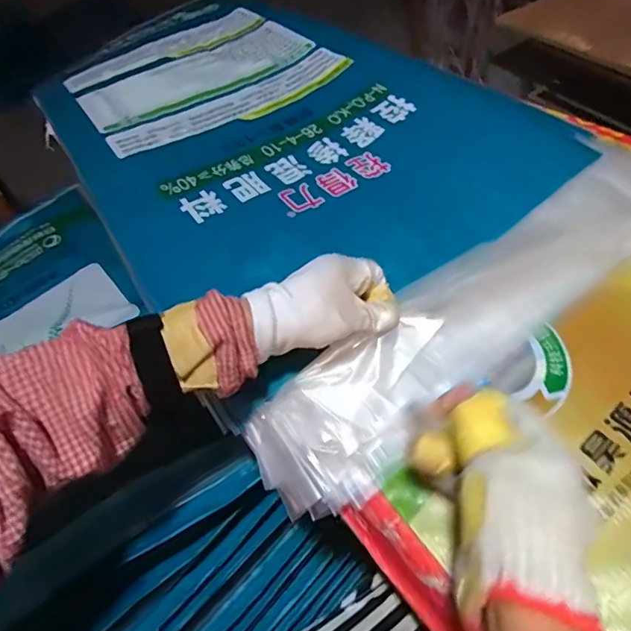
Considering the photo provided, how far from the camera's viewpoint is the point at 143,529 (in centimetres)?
44.8

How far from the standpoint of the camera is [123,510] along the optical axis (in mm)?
428

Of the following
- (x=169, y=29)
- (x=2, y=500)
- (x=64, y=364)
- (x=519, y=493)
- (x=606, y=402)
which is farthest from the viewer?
(x=169, y=29)

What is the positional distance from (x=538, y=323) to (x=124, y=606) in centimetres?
43.7

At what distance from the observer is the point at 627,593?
30.8 cm

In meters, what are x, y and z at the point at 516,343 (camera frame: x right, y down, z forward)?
(0.171, 0.021, 0.405)

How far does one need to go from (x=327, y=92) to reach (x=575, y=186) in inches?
14.55

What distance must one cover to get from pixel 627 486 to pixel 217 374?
0.941 ft

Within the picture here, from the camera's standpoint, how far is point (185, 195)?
0.547 m

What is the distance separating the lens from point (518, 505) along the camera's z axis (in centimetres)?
23.1

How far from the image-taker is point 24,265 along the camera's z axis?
38.91 inches

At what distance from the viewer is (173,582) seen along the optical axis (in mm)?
490

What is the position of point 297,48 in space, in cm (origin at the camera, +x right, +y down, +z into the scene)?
(-3.1, -45.3, 74.7)

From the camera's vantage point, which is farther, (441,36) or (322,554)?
(441,36)

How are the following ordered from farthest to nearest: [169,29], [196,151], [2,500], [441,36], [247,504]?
[441,36]
[169,29]
[196,151]
[247,504]
[2,500]

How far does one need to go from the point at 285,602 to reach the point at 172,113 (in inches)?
25.75

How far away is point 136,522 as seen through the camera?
44.1 cm

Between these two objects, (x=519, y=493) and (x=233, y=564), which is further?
(x=233, y=564)

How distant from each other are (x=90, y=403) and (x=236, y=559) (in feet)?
1.001

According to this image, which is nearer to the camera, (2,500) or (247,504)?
(2,500)

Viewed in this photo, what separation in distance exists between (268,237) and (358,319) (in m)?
0.179

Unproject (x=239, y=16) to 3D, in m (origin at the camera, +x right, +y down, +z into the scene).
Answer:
(-0.149, -0.588, 0.864)

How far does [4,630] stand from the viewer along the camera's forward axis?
0.406 meters
